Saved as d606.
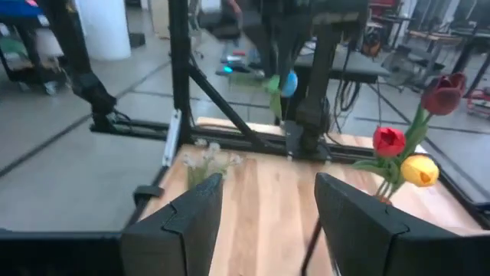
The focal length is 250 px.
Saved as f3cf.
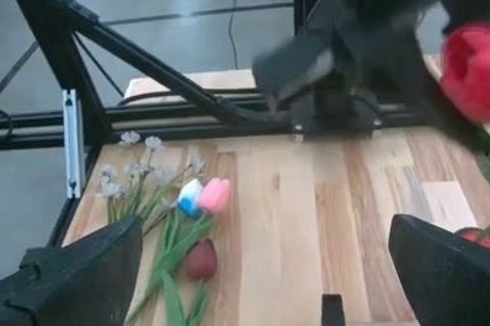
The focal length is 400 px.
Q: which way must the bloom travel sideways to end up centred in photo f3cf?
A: left
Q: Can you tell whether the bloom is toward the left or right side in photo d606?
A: right
